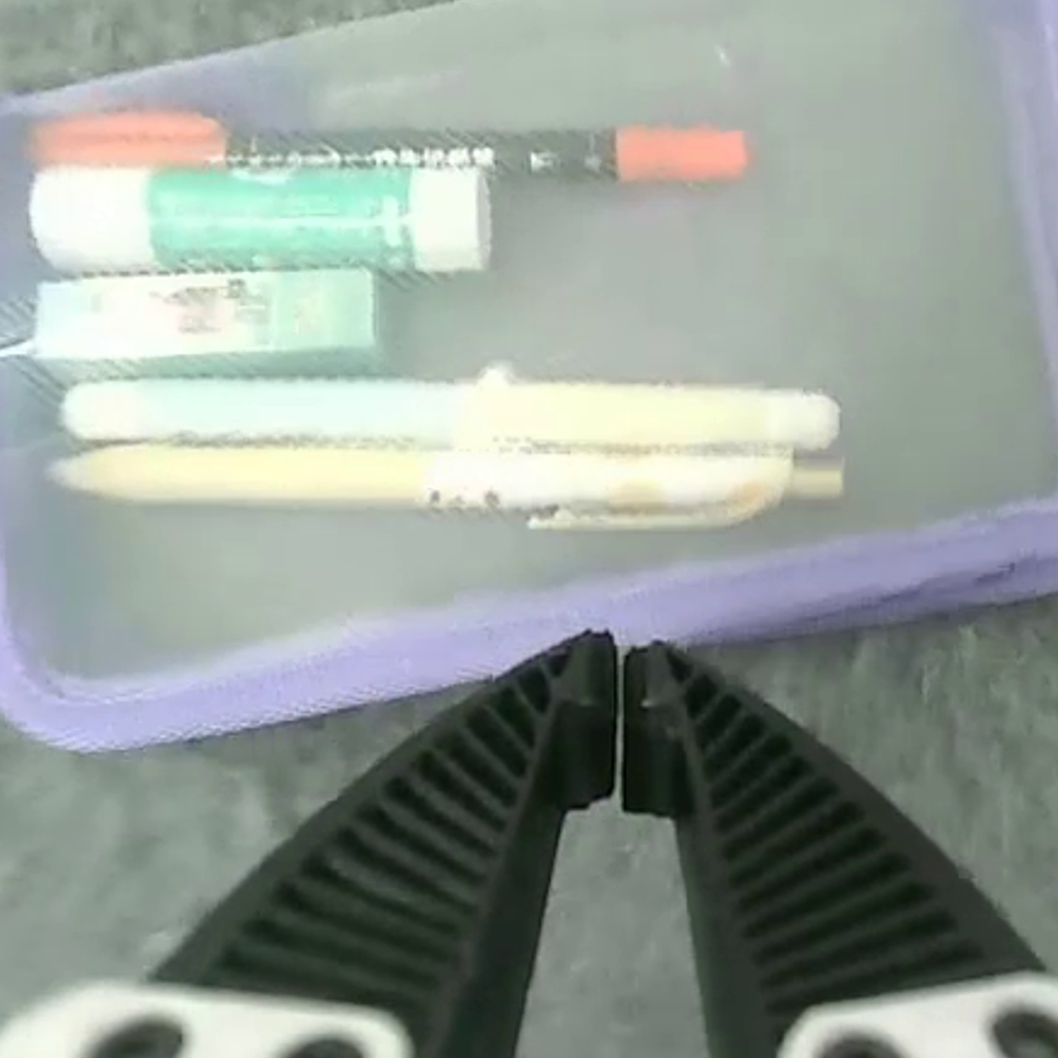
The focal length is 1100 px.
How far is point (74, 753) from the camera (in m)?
0.206
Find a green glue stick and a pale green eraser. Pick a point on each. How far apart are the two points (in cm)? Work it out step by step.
Green glue stick: pixel (95, 217), depth: about 22.1 cm
Pale green eraser: pixel (192, 321), depth: about 21.8 cm
Offset in the image plane: about 2.9 cm
Depth offset = 22.1 - 21.8 = 0.3 cm
Straight-line distance = sqrt(offset in the image plane^2 + depth offset^2) = sqrt(2.9^2 + 0.3^2) = 2.9 cm
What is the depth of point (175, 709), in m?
0.193
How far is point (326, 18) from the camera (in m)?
0.237
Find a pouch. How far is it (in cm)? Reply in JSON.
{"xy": [683, 297], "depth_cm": 21.8}
